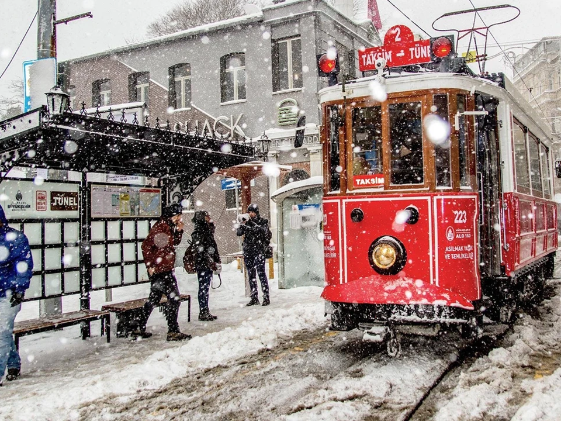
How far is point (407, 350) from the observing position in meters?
6.09

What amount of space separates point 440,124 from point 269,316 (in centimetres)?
425

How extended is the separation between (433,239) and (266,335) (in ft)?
9.17

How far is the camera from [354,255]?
233 inches

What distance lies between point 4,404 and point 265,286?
5.52 meters

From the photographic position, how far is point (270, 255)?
10.8 m

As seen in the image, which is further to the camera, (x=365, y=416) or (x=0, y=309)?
(x=0, y=309)

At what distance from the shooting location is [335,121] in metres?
6.18

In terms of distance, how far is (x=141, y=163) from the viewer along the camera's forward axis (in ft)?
28.9

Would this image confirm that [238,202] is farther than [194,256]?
Yes

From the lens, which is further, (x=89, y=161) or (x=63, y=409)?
(x=89, y=161)

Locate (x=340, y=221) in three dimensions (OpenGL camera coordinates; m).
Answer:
(0.70, -0.12, -6.01)

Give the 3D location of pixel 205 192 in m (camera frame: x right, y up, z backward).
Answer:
(-3.02, 0.74, -21.21)

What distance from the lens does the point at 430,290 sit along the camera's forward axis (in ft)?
17.5

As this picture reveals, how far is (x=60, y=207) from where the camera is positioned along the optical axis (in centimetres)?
805

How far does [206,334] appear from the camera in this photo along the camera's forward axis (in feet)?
25.0

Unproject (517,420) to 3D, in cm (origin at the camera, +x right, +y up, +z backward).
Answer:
(178, -158, -384)

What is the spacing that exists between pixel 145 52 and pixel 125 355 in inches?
750

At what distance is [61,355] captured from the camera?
6.83 meters

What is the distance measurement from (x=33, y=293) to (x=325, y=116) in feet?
15.6

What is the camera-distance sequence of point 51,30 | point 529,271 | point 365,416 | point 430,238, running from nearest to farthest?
point 365,416, point 430,238, point 529,271, point 51,30

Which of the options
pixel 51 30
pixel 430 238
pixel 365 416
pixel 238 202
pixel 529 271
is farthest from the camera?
pixel 238 202

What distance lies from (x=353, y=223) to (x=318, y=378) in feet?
5.71
